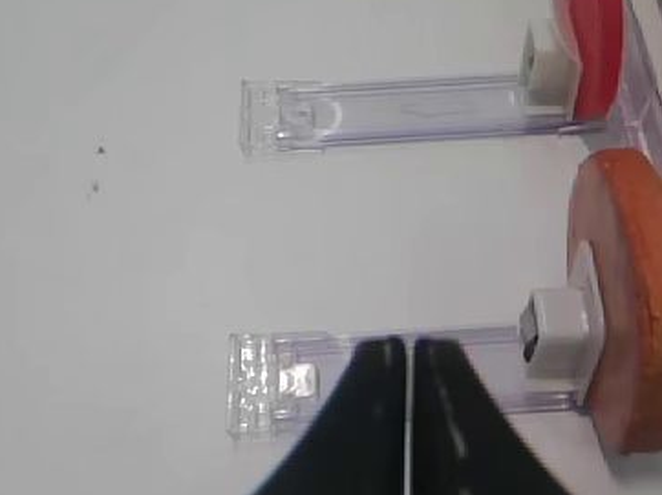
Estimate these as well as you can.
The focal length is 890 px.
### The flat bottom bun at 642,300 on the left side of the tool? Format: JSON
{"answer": false}

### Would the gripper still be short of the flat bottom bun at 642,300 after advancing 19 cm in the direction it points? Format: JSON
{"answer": false}

